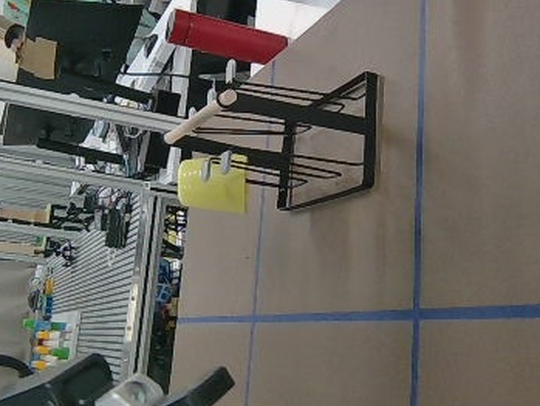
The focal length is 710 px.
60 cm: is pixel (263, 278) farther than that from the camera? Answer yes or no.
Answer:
Yes
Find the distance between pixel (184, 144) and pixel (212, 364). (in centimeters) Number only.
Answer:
41.4
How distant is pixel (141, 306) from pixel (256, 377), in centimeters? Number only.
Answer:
100.5
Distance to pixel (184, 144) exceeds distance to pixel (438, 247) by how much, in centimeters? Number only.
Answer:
27.5
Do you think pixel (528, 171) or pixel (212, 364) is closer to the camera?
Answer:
pixel (528, 171)
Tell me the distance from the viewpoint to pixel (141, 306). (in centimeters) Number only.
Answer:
194.4
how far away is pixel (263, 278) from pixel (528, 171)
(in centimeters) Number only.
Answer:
52.4
